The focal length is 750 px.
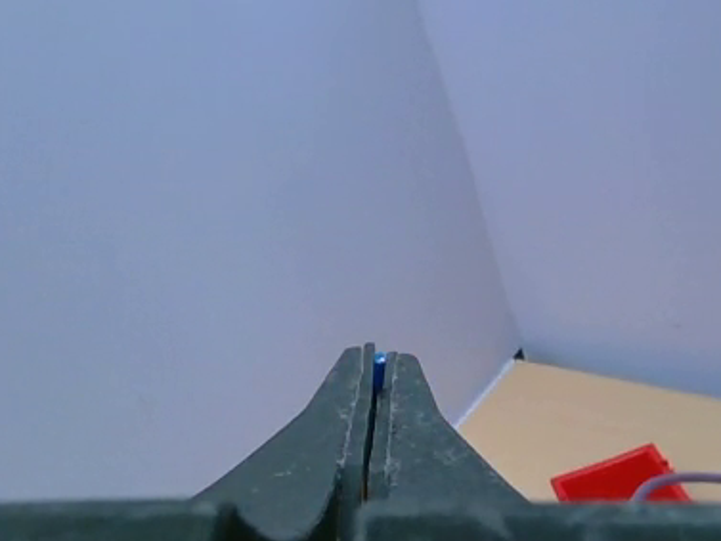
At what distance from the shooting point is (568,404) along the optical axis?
96.9 centimetres

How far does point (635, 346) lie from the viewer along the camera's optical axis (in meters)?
0.981

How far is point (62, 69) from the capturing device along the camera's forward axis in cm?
63.1

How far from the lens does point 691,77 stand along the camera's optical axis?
2.450 ft

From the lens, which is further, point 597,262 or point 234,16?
point 597,262

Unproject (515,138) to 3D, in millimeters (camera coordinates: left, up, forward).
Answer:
(-196, 166, 934)

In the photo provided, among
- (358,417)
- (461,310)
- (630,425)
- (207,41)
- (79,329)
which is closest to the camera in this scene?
(358,417)

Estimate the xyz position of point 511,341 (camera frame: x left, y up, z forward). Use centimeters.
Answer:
(-23.3, -10.9, 113.6)

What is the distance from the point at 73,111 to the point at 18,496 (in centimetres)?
32.6

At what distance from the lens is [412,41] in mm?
914

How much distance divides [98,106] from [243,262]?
0.209 meters

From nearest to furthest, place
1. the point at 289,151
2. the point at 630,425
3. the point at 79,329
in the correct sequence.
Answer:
the point at 79,329
the point at 289,151
the point at 630,425

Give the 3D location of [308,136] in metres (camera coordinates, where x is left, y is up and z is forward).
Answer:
(0.055, 0.145, 0.820)

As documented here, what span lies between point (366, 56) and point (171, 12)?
0.810 feet

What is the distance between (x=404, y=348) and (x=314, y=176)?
270mm

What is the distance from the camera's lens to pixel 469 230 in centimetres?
103.1

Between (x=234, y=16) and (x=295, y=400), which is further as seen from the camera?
(x=295, y=400)

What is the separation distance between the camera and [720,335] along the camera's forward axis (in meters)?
0.883

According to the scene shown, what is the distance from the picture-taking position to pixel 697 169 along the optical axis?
796mm

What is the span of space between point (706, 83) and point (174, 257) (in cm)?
55.7

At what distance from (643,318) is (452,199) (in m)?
0.295

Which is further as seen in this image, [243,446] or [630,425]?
[630,425]

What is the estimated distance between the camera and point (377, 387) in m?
0.118
